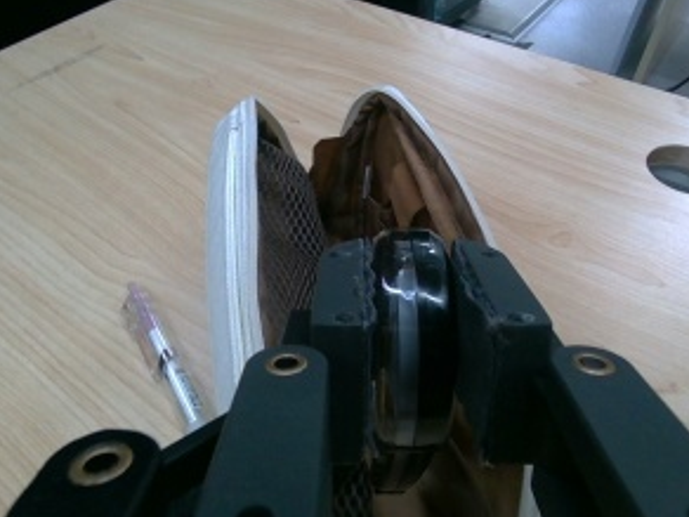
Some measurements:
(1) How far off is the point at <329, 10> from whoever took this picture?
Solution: 49.2 centimeters.
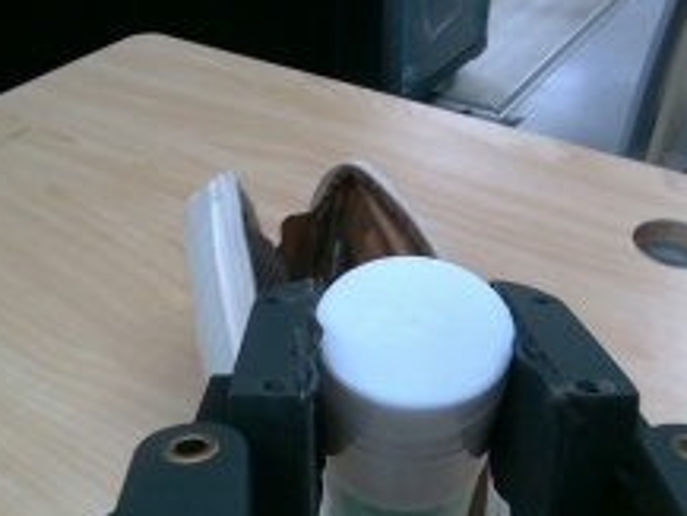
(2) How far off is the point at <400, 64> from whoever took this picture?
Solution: 166.7 centimeters.
